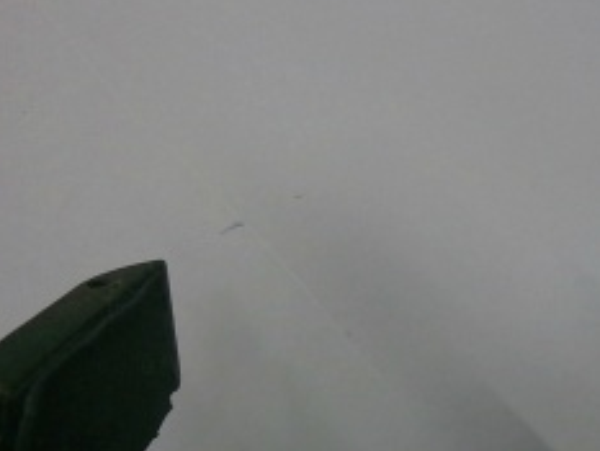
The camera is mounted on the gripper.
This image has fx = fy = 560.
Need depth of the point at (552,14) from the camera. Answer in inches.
about 7.9 inches

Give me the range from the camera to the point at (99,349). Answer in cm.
about 7.3 centimetres

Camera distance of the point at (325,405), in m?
about 0.121 metres

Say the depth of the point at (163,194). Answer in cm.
about 15.6 centimetres

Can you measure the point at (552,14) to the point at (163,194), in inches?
about 6.1 inches

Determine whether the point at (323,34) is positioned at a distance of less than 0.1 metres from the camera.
no

